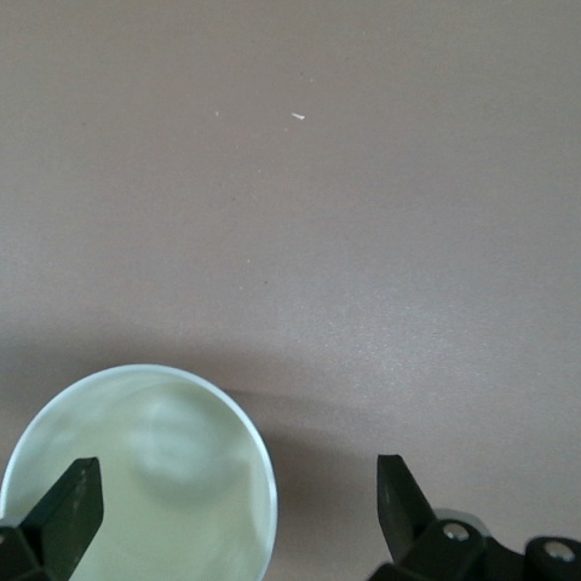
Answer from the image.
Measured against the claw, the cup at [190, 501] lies left.
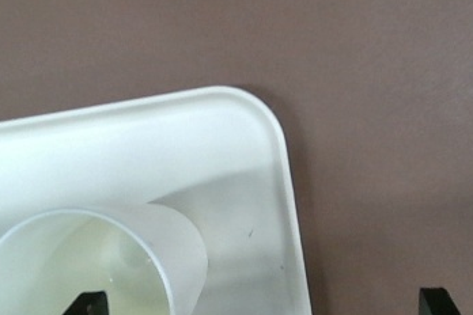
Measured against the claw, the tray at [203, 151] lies left.
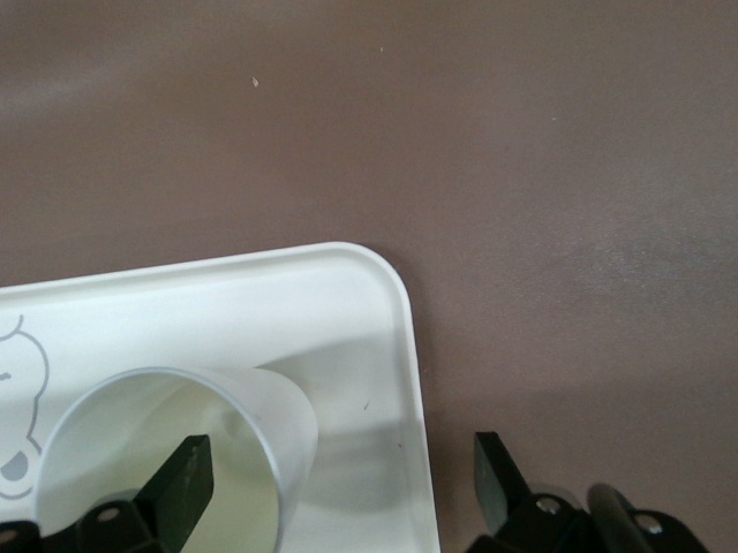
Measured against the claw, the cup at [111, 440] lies left.
